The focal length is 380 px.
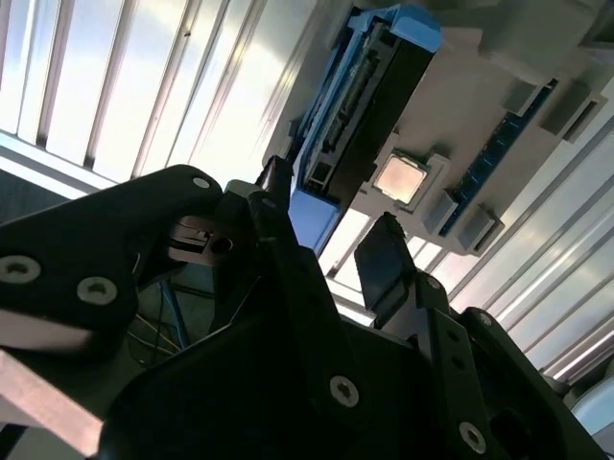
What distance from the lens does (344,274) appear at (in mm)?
373

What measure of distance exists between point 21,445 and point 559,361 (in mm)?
1205

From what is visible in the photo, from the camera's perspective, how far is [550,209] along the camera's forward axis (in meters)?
0.333

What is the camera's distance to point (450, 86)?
0.277 m

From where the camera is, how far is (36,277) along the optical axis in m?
0.063

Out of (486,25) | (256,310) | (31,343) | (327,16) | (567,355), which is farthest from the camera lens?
(567,355)

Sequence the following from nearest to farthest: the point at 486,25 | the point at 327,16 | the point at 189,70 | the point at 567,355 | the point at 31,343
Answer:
the point at 31,343, the point at 486,25, the point at 327,16, the point at 189,70, the point at 567,355

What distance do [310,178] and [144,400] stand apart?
11.3cm

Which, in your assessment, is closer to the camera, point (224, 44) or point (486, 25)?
point (486, 25)

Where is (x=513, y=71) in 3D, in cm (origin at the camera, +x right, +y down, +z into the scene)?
(8.2, -6.1, 14.8)

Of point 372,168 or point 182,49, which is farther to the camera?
point 182,49

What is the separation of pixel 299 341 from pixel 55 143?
33.2 cm

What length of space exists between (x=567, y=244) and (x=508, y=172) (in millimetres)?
107

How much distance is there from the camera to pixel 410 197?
0.309 metres

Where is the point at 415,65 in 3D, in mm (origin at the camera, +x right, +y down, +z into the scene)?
(39, -58, 135)

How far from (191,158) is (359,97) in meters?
0.213

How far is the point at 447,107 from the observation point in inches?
11.21

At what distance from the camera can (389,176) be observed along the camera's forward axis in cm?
30.5

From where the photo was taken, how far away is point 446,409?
0.244 feet

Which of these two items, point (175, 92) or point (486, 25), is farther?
point (175, 92)

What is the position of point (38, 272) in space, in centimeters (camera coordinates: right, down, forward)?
(-4.6, 0.8, 6.4)

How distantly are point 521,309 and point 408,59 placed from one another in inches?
13.60

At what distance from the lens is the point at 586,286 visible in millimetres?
372
